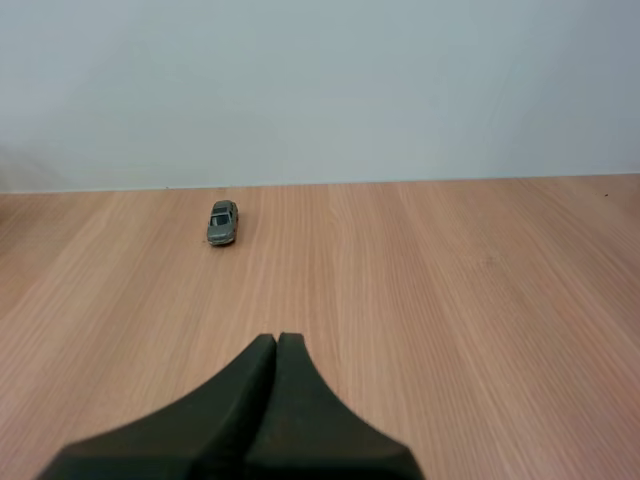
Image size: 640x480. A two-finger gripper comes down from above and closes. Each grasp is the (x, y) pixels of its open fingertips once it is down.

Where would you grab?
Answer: [[203, 228], [248, 227]]

